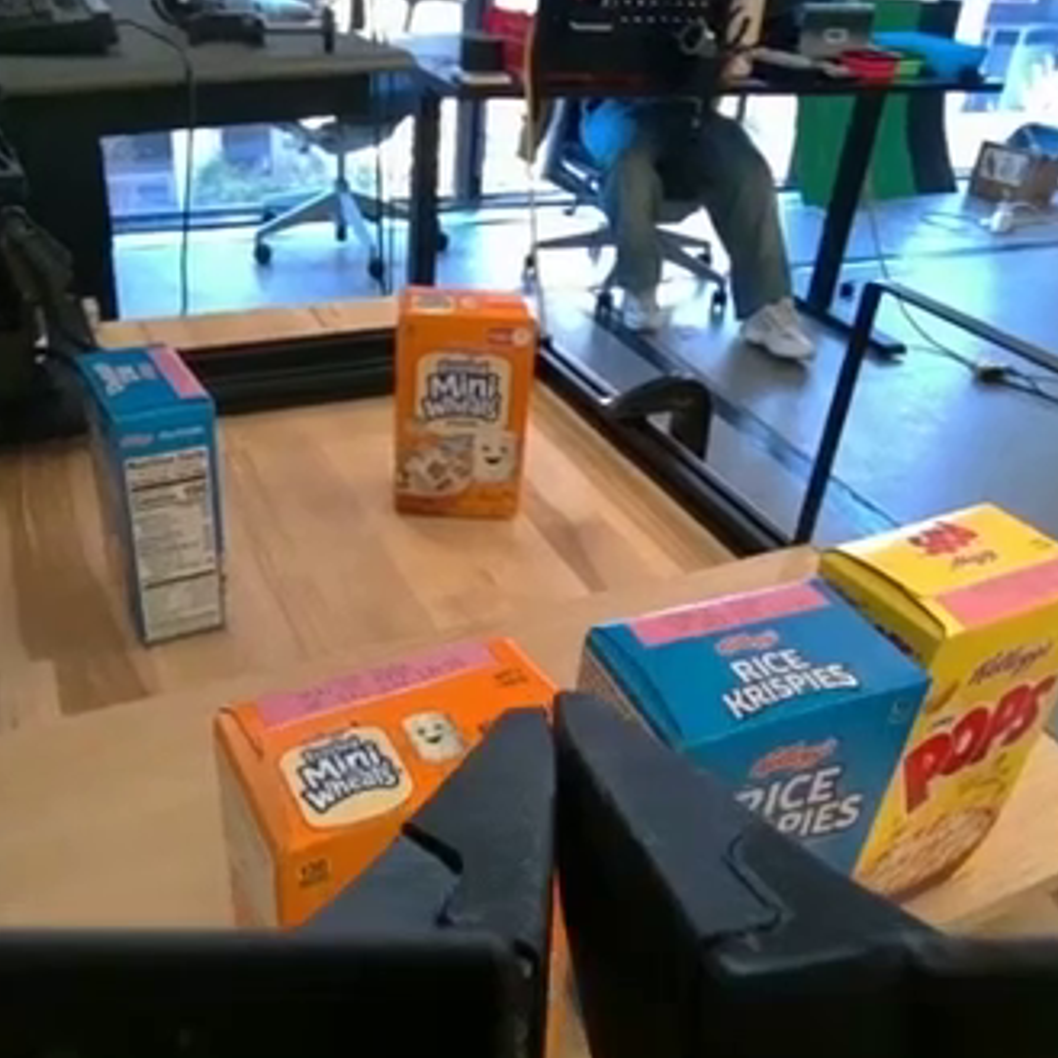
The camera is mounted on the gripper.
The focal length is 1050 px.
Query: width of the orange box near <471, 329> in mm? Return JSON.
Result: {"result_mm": 72}
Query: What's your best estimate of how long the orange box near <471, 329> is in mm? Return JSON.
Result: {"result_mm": 124}
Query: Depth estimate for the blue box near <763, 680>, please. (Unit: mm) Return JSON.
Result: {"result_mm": 239}
